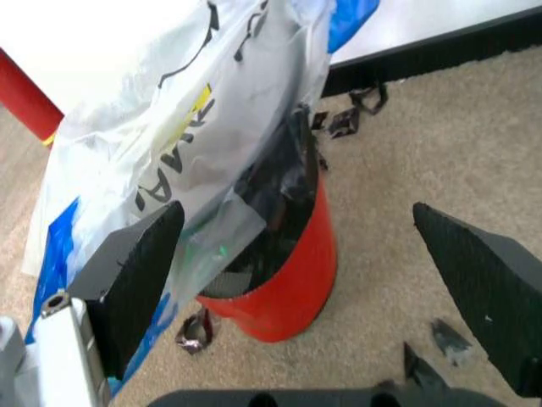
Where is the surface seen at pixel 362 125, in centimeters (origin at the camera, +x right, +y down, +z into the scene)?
(16.8, -10.6, 49.0)

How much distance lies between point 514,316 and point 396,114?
0.449 m

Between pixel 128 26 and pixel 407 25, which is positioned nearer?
pixel 407 25

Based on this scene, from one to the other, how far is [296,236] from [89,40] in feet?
2.053

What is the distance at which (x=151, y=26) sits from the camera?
1.797ft

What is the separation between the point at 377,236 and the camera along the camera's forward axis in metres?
0.391

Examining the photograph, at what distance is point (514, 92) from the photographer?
402 millimetres

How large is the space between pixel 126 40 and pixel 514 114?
27.76 inches

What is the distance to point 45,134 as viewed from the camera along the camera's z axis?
33.18 inches

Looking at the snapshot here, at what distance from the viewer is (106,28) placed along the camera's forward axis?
0.579 m

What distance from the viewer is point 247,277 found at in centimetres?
26.4

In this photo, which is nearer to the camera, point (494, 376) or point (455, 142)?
point (494, 376)

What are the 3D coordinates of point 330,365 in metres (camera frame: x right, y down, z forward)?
(0.078, 0.150, 0.343)

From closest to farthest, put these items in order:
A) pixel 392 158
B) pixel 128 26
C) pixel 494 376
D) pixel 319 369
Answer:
1. pixel 494 376
2. pixel 319 369
3. pixel 392 158
4. pixel 128 26

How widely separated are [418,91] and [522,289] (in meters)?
0.473

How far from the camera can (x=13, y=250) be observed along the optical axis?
76.4cm

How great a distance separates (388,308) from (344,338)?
62 mm

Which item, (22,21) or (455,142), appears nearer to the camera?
(455,142)

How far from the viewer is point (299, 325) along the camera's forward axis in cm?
35.5

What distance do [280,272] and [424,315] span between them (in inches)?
7.46

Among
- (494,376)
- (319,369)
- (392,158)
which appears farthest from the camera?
(392,158)

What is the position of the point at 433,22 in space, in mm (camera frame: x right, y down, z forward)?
(261, -217, 431)

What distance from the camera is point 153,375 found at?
1.436ft
